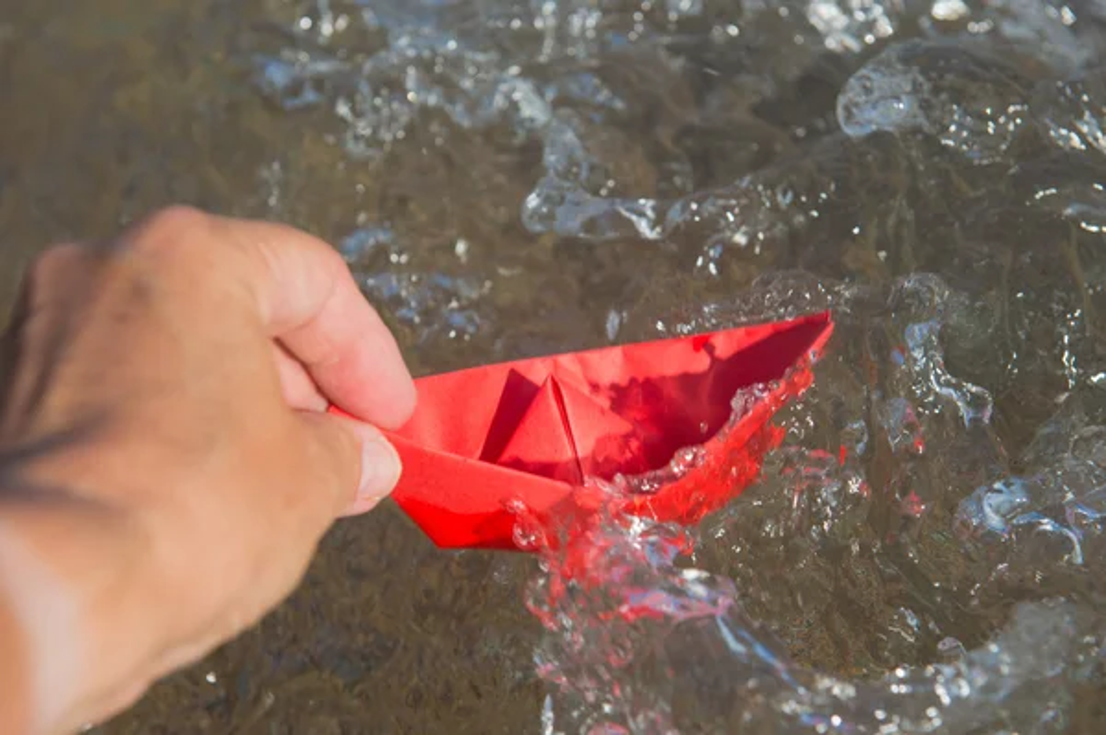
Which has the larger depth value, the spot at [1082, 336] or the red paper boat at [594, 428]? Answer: spot at [1082, 336]
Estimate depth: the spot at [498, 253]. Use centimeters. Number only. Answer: 71.9
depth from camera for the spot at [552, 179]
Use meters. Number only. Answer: 0.740
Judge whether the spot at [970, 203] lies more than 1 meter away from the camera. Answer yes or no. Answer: no
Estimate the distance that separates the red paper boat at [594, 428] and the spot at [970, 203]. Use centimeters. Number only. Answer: 21.3
